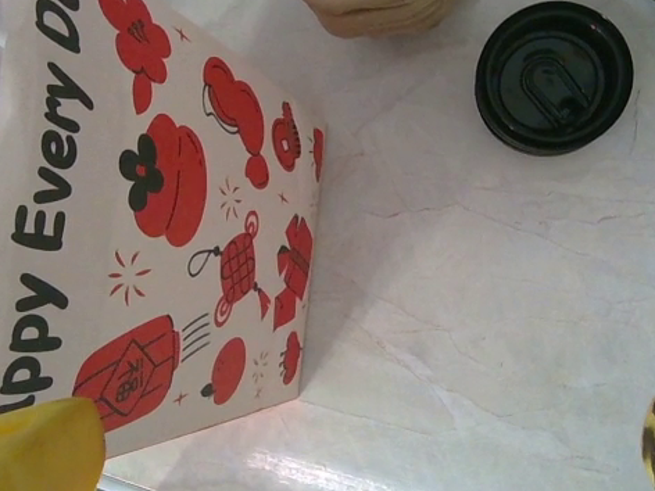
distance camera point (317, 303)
Approx. 40.7 centimetres
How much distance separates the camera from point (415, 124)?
Approx. 39.2 centimetres
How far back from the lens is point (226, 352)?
Approx. 30.0 centimetres
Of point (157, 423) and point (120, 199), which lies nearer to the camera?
Point (120, 199)
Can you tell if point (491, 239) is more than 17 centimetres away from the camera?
Yep
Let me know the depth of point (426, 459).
Approx. 36.1 centimetres
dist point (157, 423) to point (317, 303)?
Approx. 17.2 centimetres
